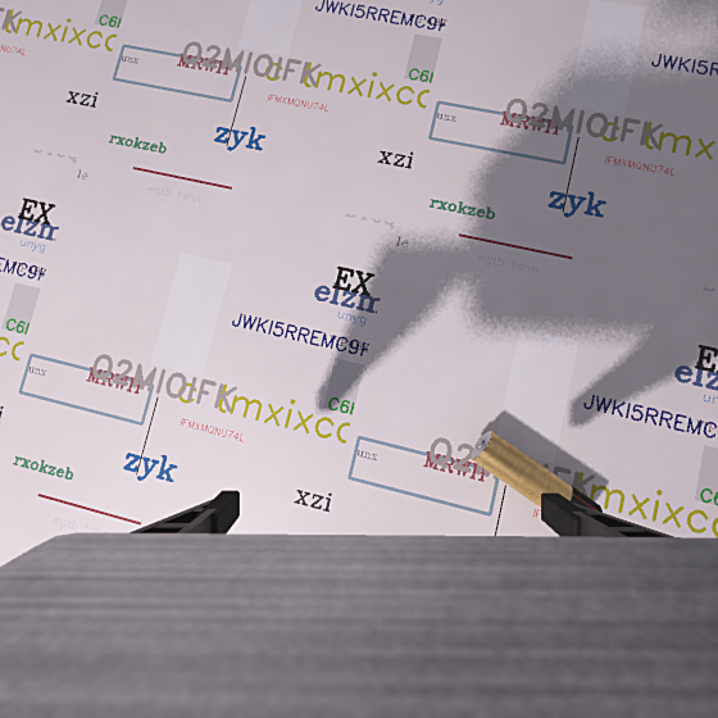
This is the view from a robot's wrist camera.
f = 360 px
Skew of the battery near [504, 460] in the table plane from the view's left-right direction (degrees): 35 deg
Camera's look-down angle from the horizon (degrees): 84 deg
